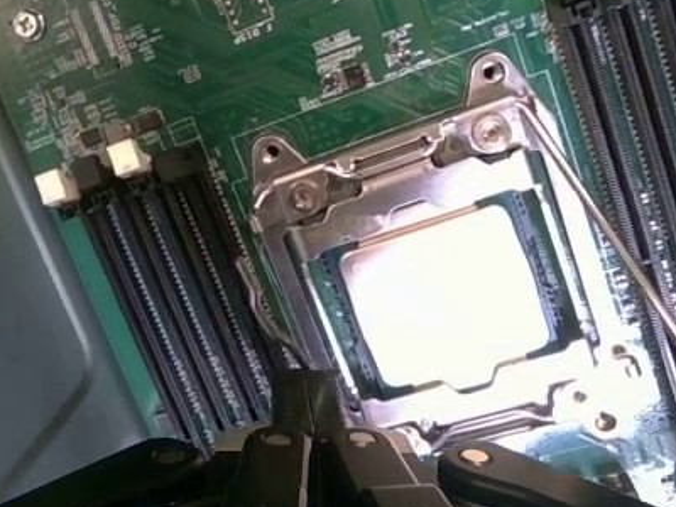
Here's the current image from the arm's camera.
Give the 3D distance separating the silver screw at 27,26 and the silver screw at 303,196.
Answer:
0.084 meters.
